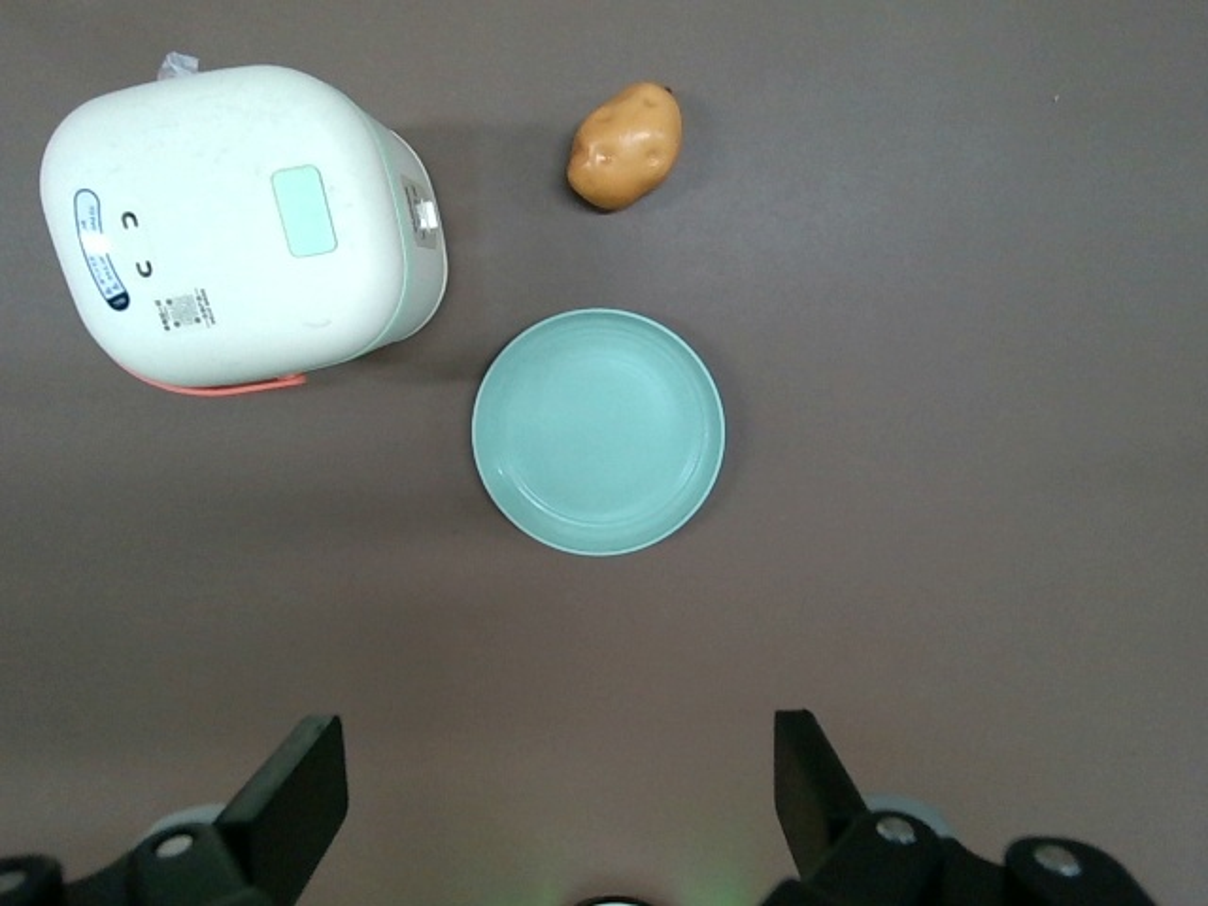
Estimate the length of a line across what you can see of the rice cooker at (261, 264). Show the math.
Actual size: about 17.4 cm
Endpoints: (180, 67), (305, 371)
Size in the image = sqrt((305 - 180)^2 + (371 - 67)^2) = 329 px
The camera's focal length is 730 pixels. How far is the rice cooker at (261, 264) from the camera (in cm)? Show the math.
Distance from the camera = focal length * actual size / size in the image = 730 * 17.4 / 329 = 38.6 cm
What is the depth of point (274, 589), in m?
0.63
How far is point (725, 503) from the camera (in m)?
0.61
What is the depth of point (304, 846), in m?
0.12
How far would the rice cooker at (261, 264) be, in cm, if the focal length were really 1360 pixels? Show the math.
Distance from the camera = focal length * actual size / size in the image = 1360 * 17.4 / 329 = 71.9 cm
